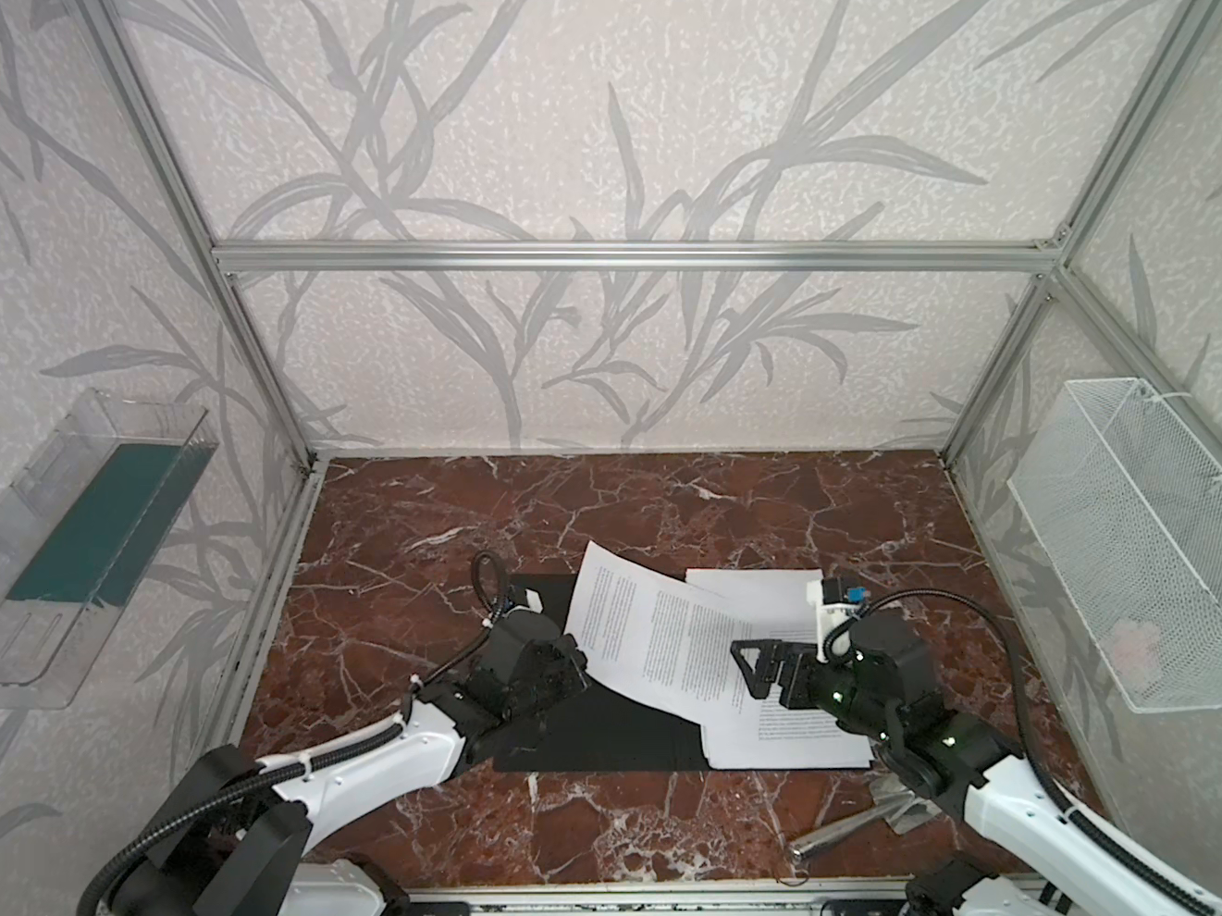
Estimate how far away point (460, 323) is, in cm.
107.0
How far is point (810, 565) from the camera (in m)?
1.093
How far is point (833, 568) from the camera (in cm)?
108.5
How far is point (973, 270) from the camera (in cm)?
101.3
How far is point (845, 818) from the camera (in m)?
0.832
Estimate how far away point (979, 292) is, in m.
1.035
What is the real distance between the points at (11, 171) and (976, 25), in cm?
103.2
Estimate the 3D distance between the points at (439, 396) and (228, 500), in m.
0.371
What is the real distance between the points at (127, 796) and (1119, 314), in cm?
139.2
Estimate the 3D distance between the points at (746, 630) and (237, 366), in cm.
88.2
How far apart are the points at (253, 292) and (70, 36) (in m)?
0.343
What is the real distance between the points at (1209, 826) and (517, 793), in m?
0.794
